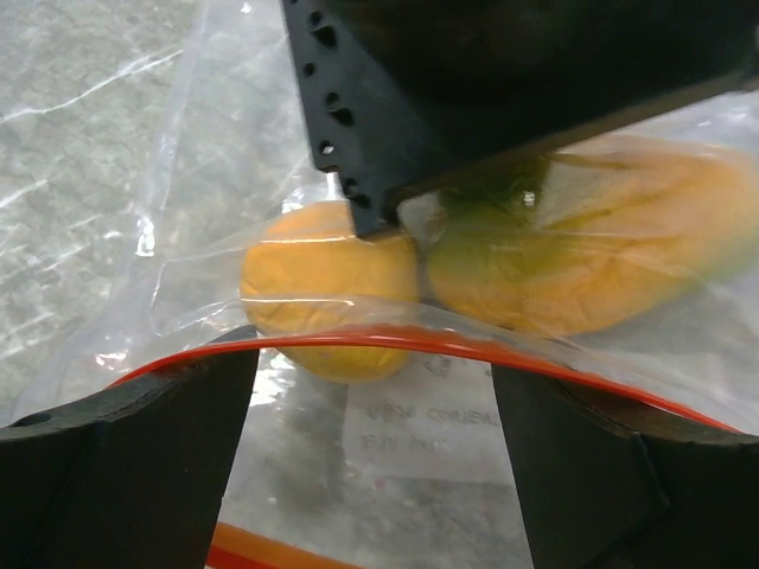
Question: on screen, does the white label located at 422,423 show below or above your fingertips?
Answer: below

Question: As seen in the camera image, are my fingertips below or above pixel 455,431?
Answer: above

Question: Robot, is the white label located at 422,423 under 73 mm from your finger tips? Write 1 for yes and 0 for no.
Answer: 1

